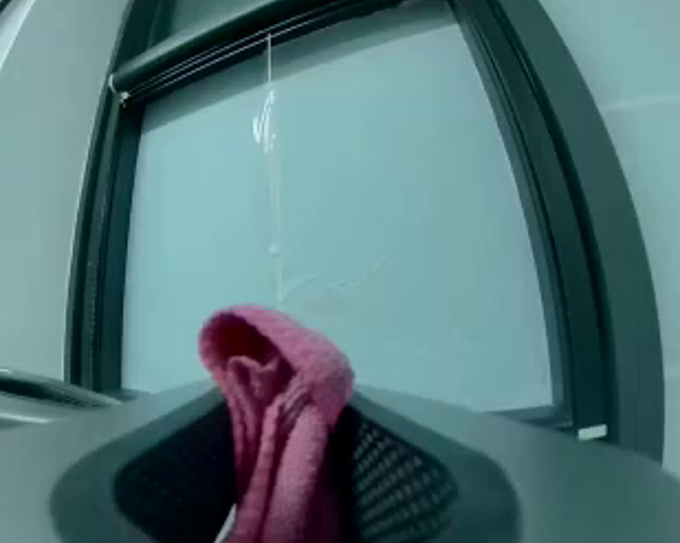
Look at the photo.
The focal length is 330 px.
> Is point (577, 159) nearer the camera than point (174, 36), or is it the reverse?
point (577, 159)
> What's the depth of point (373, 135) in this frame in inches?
approx. 20.8 inches
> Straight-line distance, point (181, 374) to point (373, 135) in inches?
approx. 22.2 inches
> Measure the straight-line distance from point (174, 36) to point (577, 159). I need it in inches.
approx. 31.4 inches
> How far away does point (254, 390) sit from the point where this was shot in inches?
approx. 3.6 inches
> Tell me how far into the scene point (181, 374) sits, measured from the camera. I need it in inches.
approx. 23.2 inches
